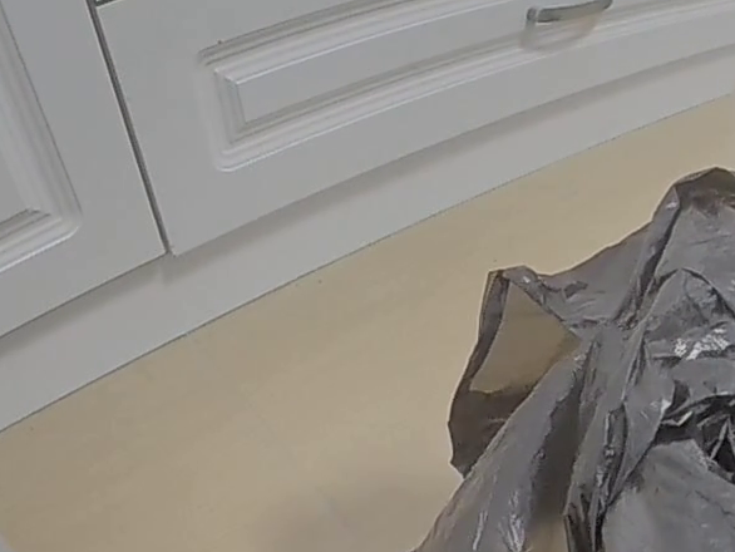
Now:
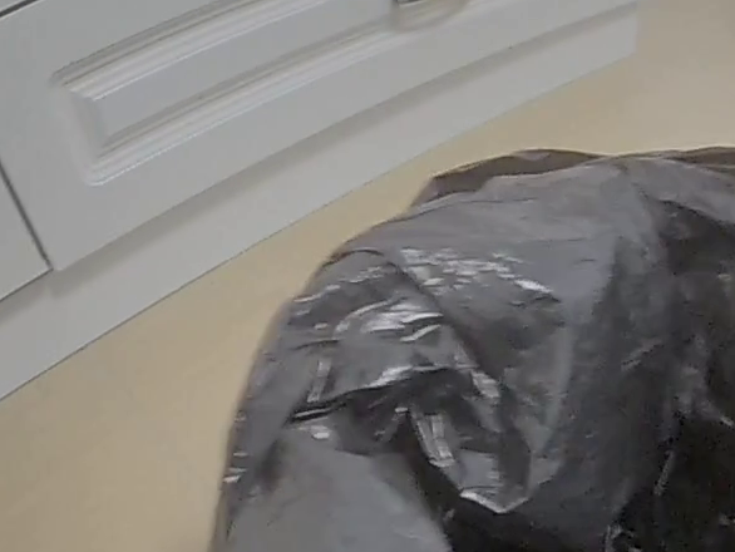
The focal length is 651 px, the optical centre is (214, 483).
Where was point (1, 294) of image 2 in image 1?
[116, 273]
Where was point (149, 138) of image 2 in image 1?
[283, 129]
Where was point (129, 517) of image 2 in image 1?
[237, 516]
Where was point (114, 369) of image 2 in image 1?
[218, 360]
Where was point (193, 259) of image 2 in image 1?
[304, 255]
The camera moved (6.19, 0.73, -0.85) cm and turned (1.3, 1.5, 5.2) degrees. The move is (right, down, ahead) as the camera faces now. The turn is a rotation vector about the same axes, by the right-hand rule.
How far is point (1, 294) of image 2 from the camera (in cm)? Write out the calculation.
Match in image 1: (116, 273)
Lens distortion: too large to triangulate
Depth by eye ≈ 45.3 cm
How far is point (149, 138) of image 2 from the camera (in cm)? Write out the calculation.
Match in image 1: (283, 129)
Lens distortion: too large to triangulate
Depth by eye ≈ 43.6 cm
